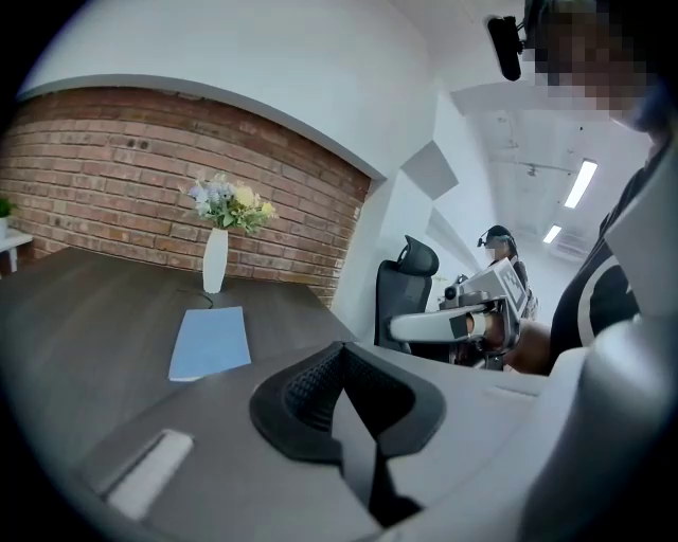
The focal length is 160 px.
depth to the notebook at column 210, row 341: 10.3 inches
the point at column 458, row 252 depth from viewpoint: 74.3 inches
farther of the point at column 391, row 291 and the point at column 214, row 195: the point at column 391, row 291
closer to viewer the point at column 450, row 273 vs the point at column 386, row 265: the point at column 386, row 265
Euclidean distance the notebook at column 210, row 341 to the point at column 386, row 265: 24.0 inches
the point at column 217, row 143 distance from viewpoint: 16.6 inches
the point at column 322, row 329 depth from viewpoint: 19.0 inches
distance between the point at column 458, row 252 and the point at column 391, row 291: 73.7 inches
